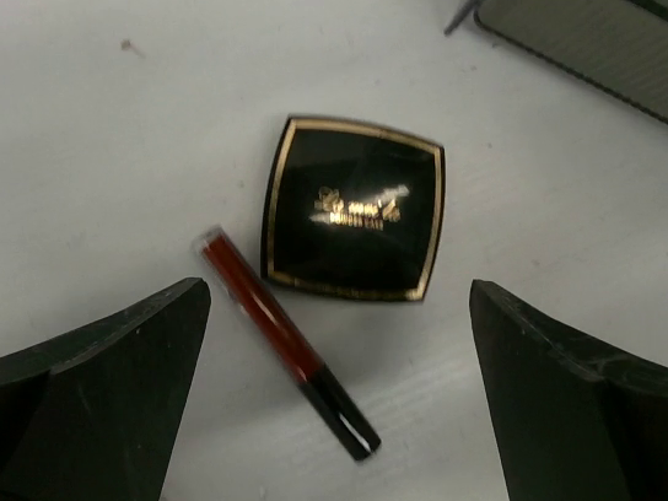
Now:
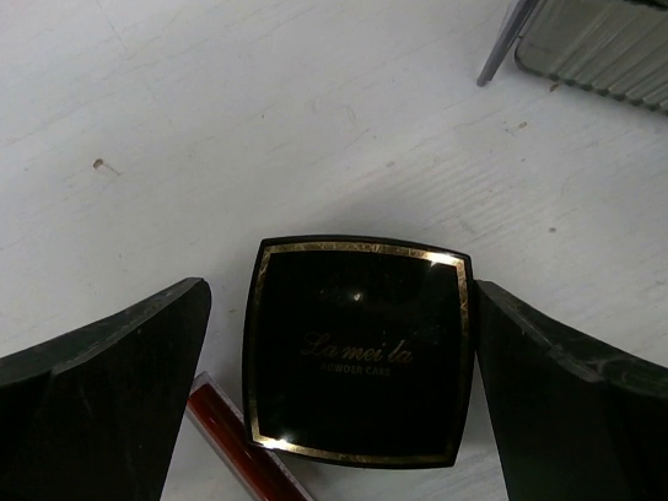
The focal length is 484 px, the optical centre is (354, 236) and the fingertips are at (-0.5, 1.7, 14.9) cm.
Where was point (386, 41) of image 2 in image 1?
out of view
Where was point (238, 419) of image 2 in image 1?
[250, 265]
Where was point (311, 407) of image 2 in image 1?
[319, 249]
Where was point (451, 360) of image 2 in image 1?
[427, 221]
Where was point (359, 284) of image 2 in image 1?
[362, 157]
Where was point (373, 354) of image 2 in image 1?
[371, 209]
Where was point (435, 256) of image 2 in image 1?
[419, 144]
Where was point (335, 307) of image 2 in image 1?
[343, 172]
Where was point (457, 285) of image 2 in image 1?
[434, 166]
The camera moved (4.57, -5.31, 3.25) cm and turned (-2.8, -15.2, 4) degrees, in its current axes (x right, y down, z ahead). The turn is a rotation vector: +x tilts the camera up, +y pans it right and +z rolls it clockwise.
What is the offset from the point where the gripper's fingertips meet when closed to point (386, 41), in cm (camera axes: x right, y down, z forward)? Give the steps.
Match in image 1: out of view, so can't triangulate
Depth ≈ 15.6 cm
Right of the camera = (x - centre x) * depth / focal length = (386 - 354) * 15.6 / 484 = 1.0 cm
Down from the camera = (y - centre y) * depth / focal length = (41 - 236) * 15.6 / 484 = -6.3 cm
Offset = (right, down, depth) - fingertips = (1.0, -6.3, 15.6) - (-0.5, 1.7, 14.9) = (1.5, -8.0, 0.7) cm
Between the fingers? no
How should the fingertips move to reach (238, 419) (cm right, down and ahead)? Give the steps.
Match in image 1: (250, 265)
Lens distortion: small
Without the rotation = (250, 265) rotated by (2.8, 15.2, -4) degrees = (381, 243)
Shift in y = 243 - 419 = -176 px
Pixels from centre = 243 - 236 = 7 px
Depth = (focal length * move down - pixels from centre * move ahead) / shift = (484 * (-5.31) - 7 * 3.25) / (-176) = (-2570.04 - 22.75) / (-176) = -2592.79 / (-176) = 14.7 cm
Right of the camera = (x - centre x) * depth / focal length = (238 - 354) * 14.7 / 484 = -3.5 cm
Down from the camera = (y - centre y) * depth / focal length = (419 - 236) * 14.7 / 484 = 5.6 cm
Offset = (right, down, depth) - fingertips = (-3.5, 5.6, 14.7) - (-0.5, 1.7, 14.9) = (-3.0, 3.9, -0.2) cm
Between the fingers? no
